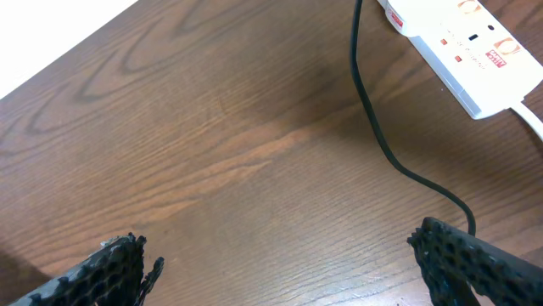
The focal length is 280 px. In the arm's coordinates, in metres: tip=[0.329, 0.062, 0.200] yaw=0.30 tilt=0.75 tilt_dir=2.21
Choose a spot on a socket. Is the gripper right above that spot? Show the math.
Socket: at (466, 55)
Going straight down, the gripper lands at: (328, 236)
Offset right in the image ~ 0.139 m
Offset up in the image ~ 0.165 m
Image right, in the arm's axes = (cos(yaw), sin(yaw)) = (cos(0.30), sin(0.30)) = (0.955, 0.296)
Image up, in the arm's axes = (-sin(yaw), cos(yaw)) = (-0.296, 0.955)
Move = offset right * image right + offset up * image up = 0.139 * (0.955, 0.296) + 0.165 * (-0.296, 0.955) = (0.084, 0.199) m
Target = tip + move = (0.329, 0.062) + (0.084, 0.199) = (0.413, 0.261) m
Distance to move = sqrt(0.084**2 + 0.199**2) = 0.216 m
Lined up (within 0.02 m)? 0.216 >= 0.02, so no
